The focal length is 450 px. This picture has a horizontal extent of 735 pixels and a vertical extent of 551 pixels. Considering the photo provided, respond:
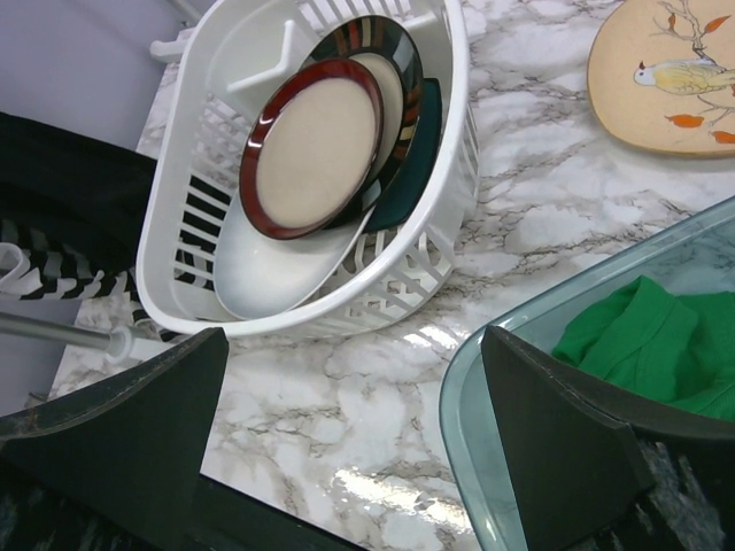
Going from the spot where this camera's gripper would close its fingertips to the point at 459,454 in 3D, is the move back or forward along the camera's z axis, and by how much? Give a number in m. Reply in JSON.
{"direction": "forward", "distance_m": 0.188}

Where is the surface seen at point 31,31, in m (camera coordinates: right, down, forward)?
(-0.520, -0.379, 0.685)

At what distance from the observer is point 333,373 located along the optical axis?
494 mm

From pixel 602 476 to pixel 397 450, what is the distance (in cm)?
39.1

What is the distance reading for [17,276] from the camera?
1.412 ft

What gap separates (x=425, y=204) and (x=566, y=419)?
24.0cm

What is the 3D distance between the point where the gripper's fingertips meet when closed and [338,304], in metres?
0.173

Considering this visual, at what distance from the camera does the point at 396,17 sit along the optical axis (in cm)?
48.7

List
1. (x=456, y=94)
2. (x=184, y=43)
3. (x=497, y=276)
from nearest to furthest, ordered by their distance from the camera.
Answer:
1. (x=456, y=94)
2. (x=497, y=276)
3. (x=184, y=43)

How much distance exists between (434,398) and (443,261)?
13.4 centimetres

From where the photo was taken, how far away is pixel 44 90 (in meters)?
0.705

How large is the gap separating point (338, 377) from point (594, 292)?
273mm

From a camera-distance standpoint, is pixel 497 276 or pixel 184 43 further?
pixel 184 43

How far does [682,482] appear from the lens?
0.054 meters

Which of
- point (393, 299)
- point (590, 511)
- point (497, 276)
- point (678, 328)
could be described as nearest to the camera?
point (590, 511)

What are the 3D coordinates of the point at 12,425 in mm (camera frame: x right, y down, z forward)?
(-59, 24, 73)

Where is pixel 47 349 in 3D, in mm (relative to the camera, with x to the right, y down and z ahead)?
(-547, 121, 754)

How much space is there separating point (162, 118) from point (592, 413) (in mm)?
882

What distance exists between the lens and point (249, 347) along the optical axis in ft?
1.832

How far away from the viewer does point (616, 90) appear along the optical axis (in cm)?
42.4

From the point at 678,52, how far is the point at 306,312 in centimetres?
41.8

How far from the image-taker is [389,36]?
43.2 centimetres

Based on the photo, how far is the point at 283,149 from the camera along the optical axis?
1.672 feet

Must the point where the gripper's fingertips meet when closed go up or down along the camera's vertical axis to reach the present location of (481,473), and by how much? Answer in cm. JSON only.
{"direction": "down", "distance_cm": 12.8}

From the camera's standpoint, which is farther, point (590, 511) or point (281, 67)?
point (281, 67)

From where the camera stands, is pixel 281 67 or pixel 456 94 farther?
pixel 281 67

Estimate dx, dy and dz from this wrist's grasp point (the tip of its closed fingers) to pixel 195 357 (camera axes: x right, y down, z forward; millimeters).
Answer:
(-42, 2, -26)
